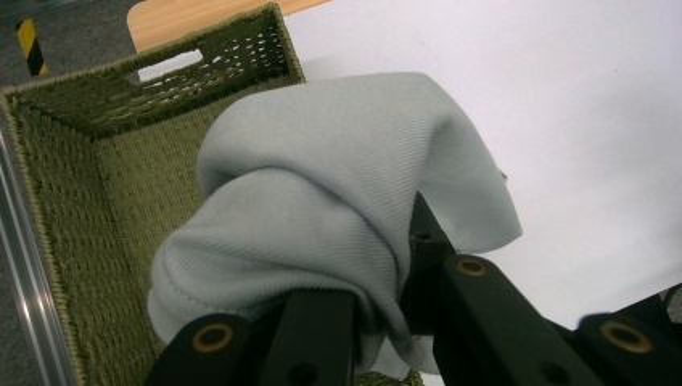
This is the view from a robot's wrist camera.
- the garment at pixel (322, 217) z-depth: 7.2 cm.
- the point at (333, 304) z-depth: 6.6 cm.
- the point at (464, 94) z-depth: 44.8 cm.
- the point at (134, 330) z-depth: 35.9 cm.
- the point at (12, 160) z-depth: 103.7 cm.
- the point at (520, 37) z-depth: 46.1 cm.
